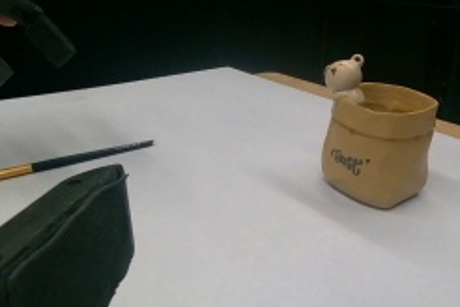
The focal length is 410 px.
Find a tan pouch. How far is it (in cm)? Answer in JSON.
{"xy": [378, 139], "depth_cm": 28.6}
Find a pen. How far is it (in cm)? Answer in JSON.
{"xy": [57, 163], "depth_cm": 36.0}
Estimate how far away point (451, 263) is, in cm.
25.6
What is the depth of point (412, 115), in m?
0.277
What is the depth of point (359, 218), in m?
0.299
